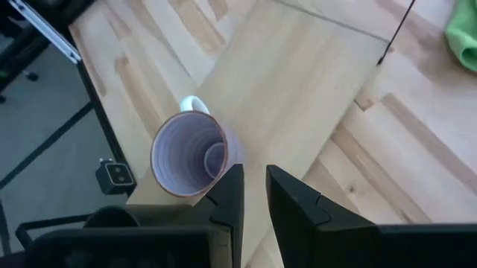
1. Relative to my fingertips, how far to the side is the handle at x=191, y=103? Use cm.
6.5 to the left
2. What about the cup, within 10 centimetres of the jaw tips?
no
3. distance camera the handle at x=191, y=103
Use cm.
27.7
